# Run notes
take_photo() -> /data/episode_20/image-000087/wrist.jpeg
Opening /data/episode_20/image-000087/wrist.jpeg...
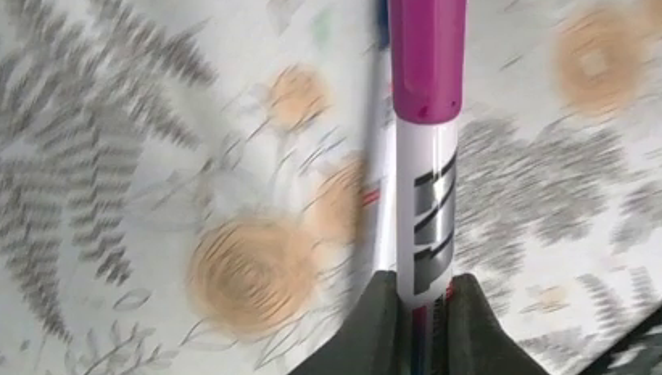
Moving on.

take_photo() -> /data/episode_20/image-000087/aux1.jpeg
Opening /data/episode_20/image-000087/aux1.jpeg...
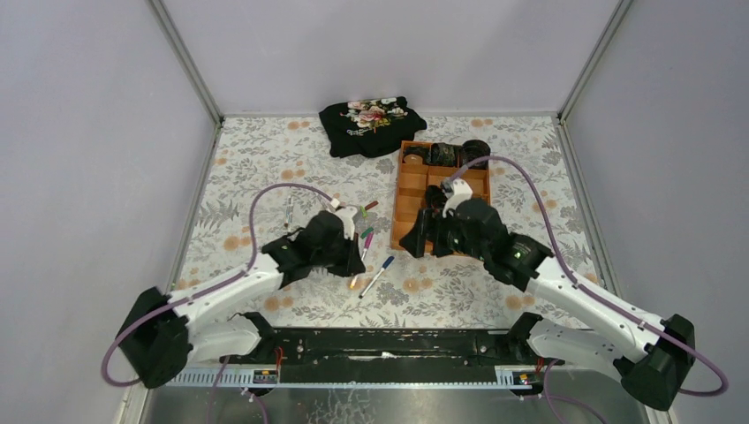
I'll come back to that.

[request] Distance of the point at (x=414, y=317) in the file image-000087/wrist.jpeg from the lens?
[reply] 12.2 cm
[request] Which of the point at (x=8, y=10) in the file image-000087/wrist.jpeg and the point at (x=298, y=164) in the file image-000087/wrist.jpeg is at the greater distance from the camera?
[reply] the point at (x=298, y=164) in the file image-000087/wrist.jpeg
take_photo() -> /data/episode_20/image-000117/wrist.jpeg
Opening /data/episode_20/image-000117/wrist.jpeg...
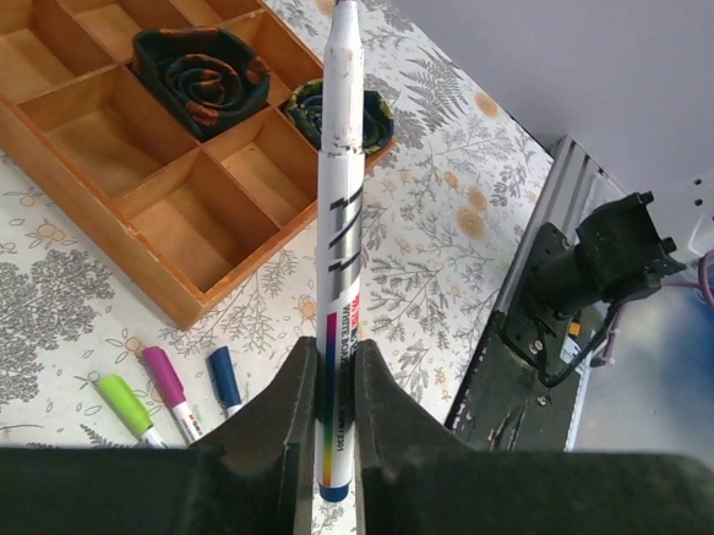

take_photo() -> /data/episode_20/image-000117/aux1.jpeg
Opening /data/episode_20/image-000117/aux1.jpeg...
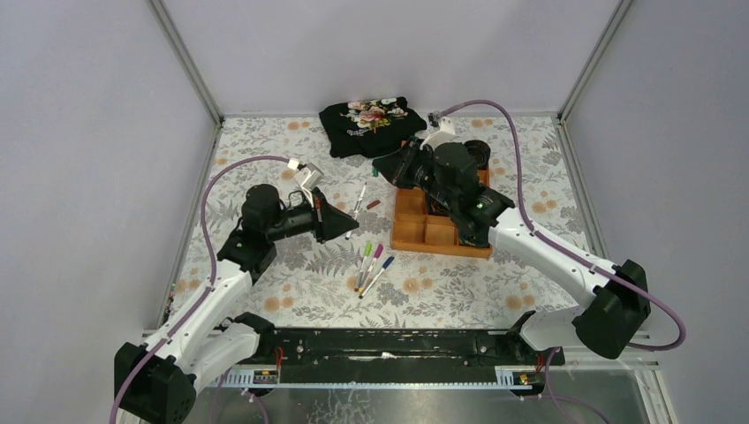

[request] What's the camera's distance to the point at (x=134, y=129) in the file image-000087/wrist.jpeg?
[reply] 20.7 cm
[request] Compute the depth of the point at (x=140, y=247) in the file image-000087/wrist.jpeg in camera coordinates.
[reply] 21.3 cm
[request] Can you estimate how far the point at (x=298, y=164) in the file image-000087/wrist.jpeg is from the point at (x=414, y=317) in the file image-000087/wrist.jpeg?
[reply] 10.8 cm
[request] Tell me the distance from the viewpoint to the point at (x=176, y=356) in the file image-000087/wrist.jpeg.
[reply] 22.2 cm
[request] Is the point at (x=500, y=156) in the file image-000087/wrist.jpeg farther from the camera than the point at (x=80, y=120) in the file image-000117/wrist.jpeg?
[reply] no
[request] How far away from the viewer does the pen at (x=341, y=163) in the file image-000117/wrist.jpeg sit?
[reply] 11.0 cm
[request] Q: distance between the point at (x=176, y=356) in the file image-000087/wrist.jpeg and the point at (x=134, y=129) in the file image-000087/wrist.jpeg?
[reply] 7.1 cm
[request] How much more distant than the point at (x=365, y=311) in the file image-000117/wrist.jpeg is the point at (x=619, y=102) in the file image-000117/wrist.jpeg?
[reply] 27.9 cm
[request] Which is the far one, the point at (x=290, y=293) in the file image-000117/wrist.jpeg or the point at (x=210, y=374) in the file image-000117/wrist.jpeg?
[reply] the point at (x=290, y=293) in the file image-000117/wrist.jpeg
